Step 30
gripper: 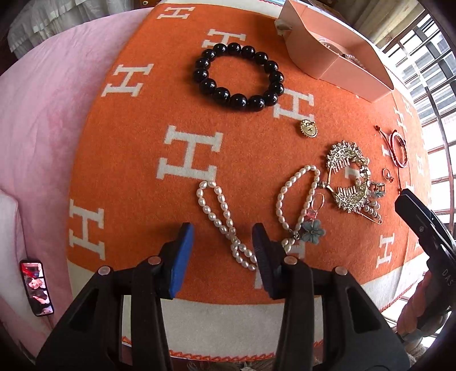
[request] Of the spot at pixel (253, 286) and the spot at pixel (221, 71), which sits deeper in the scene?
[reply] The spot at pixel (221, 71)
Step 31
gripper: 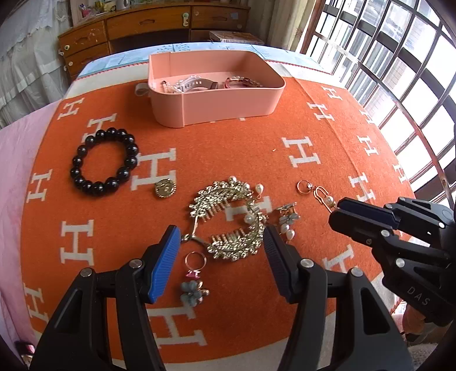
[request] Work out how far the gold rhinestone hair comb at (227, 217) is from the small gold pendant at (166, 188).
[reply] 6.2 cm
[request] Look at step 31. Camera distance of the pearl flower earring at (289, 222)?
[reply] 16.2 cm
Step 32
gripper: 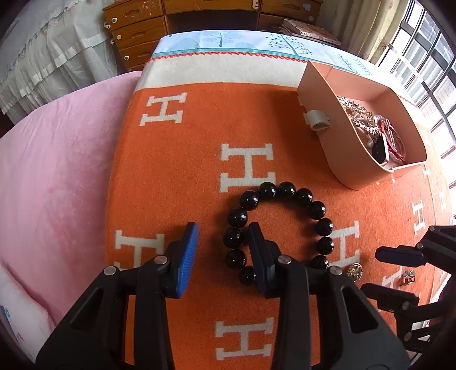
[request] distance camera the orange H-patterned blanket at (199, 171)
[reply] 14.5 cm
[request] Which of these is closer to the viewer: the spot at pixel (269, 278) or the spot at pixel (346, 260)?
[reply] The spot at pixel (269, 278)
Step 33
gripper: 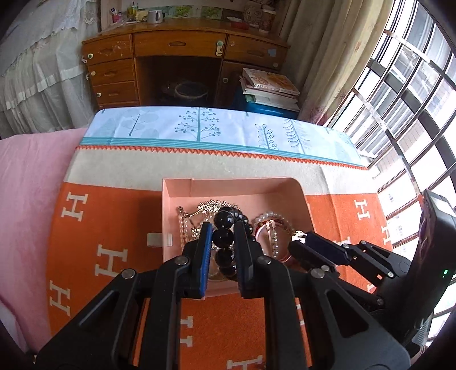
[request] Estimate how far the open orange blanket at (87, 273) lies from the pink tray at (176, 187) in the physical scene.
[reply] 17.6 cm
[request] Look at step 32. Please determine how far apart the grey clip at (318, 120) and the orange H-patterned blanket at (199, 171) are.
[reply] 11.3 cm
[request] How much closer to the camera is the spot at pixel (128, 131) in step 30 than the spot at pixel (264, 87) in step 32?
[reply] 5.0 cm
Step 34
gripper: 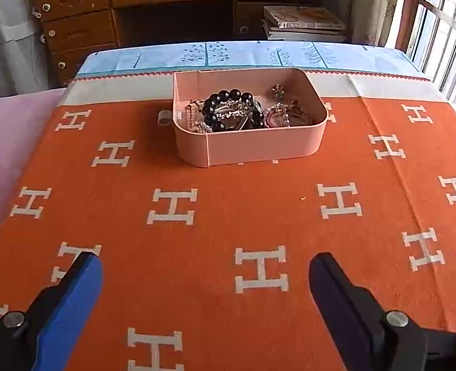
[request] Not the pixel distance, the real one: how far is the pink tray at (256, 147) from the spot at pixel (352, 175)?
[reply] 11.7 cm
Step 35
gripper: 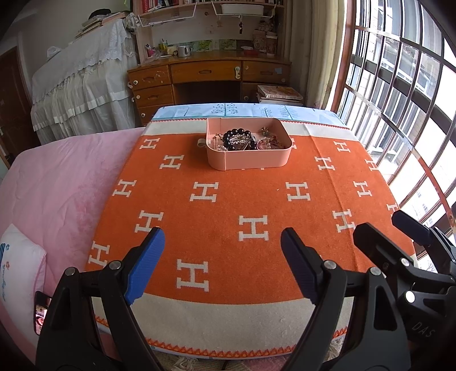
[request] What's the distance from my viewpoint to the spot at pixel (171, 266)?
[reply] 22.8 cm
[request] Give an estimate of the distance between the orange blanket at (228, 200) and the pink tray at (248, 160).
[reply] 8.9 cm
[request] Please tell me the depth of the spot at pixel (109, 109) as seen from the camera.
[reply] 111.2 cm
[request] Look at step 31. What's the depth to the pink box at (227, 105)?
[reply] 19.5 cm
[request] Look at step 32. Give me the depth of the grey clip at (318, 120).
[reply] 13.1 cm
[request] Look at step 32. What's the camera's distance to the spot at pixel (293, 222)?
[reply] 13.0 cm
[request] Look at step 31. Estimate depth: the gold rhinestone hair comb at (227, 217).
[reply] 16.0 cm
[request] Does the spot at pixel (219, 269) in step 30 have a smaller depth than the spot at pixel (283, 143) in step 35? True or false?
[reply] True
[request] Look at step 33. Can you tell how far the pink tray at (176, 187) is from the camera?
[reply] 20.9 cm
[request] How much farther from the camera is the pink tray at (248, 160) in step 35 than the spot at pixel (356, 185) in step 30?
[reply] 18.8 cm
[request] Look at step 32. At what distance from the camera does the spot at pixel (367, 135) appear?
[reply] 14.2 cm
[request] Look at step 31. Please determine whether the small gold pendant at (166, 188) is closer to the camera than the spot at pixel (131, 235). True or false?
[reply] False
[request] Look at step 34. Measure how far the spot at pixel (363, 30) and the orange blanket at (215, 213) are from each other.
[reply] 77.7 cm
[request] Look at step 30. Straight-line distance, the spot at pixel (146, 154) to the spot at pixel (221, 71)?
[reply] 10.7 cm
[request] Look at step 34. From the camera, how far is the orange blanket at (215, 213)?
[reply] 31.1 cm
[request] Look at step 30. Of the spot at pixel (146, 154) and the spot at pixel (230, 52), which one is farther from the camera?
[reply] The spot at pixel (230, 52)
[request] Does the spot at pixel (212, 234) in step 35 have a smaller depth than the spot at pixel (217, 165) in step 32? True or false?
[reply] False
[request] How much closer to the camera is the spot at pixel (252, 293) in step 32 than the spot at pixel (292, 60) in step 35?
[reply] 85.7 cm
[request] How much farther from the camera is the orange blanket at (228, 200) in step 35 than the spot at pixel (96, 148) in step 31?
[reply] 13.3 cm
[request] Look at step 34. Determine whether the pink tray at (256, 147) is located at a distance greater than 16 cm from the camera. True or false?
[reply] True
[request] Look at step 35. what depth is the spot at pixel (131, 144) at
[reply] 64.1 cm
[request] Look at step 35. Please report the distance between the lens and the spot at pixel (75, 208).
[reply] 43.8 cm
